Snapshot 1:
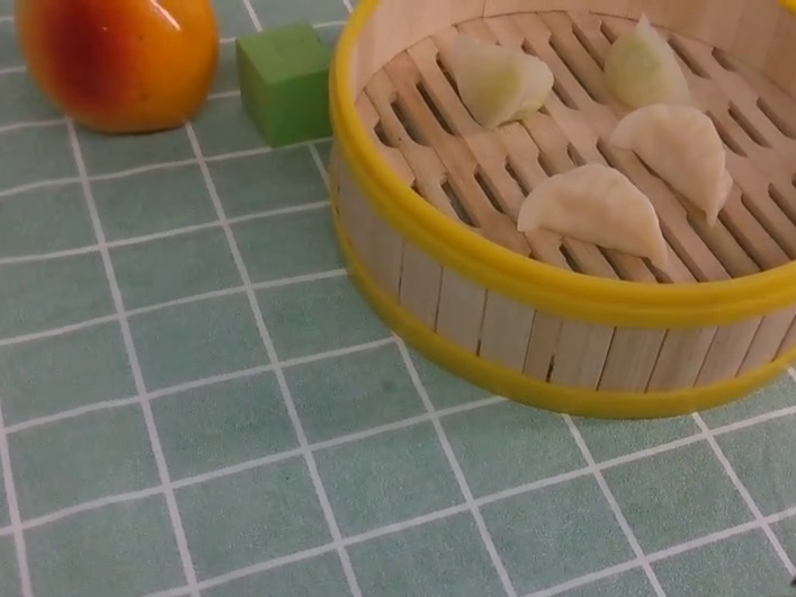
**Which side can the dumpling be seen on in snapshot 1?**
Right.

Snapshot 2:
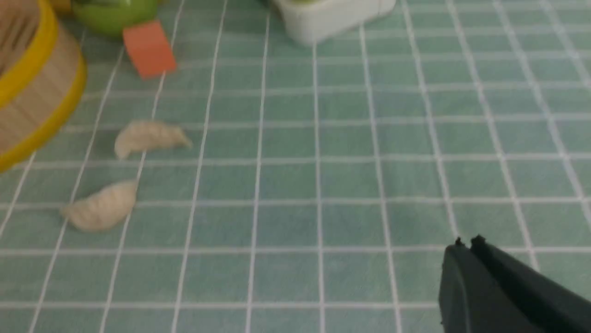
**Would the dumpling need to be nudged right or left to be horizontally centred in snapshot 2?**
Right.

